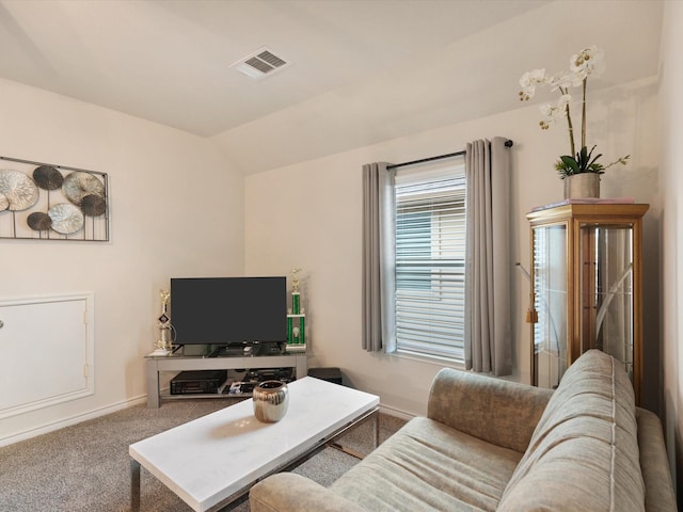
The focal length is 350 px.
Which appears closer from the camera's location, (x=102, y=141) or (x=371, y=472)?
(x=371, y=472)

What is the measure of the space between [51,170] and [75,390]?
1756 mm

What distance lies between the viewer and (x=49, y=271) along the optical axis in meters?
2.69

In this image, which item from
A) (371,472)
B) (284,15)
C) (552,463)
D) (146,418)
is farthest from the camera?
(146,418)

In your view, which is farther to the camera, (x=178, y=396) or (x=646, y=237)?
(x=178, y=396)

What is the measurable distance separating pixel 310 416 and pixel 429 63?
225 centimetres

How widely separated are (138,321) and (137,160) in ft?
4.86

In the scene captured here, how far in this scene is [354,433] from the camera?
8.45ft

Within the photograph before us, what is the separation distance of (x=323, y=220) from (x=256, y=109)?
1160 mm

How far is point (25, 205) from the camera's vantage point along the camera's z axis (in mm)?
2562

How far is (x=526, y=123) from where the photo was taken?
7.59ft

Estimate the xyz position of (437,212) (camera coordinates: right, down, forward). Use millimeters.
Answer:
(767, -347, 2791)

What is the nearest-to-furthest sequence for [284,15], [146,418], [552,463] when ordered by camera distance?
[552,463] → [284,15] → [146,418]

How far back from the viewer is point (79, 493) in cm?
195

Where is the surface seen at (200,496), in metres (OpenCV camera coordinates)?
(-0.49, 0.84, 1.21)

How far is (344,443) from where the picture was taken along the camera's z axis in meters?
2.47

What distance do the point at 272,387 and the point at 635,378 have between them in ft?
5.57

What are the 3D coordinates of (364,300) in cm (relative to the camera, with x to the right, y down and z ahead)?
(20, 38, 296)

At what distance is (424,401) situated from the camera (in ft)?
9.17

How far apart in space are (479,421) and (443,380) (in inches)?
10.3

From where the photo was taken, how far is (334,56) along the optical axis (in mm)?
2221

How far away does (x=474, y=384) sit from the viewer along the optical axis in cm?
180

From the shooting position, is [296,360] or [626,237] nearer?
[626,237]
